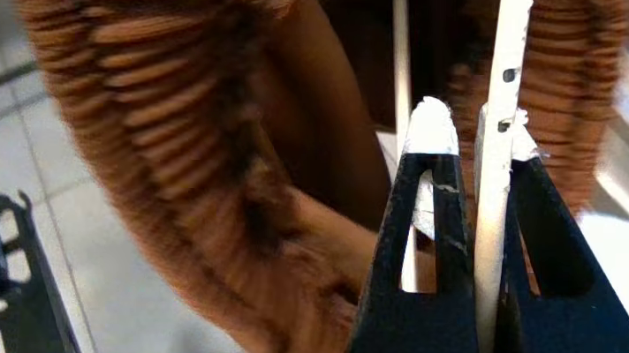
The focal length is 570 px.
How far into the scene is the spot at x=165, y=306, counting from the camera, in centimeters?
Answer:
105.1 cm
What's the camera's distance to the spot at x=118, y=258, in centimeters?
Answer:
111.7 cm
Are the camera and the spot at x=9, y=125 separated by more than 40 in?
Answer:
yes
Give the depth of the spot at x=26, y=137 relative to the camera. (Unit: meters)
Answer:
1.307 m
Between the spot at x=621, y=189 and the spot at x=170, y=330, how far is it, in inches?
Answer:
30.7 in
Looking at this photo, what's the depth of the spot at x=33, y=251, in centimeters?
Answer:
58.9 cm
